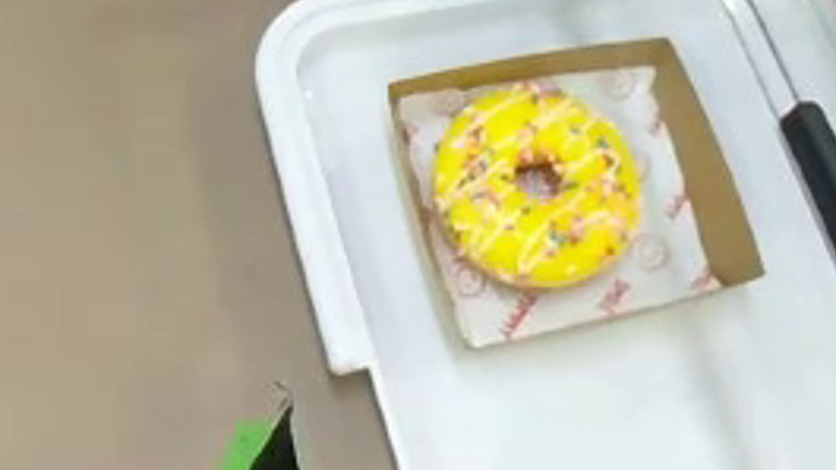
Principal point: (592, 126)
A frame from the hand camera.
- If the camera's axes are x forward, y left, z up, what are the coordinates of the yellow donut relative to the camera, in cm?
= (50.1, 2.4, -1.8)
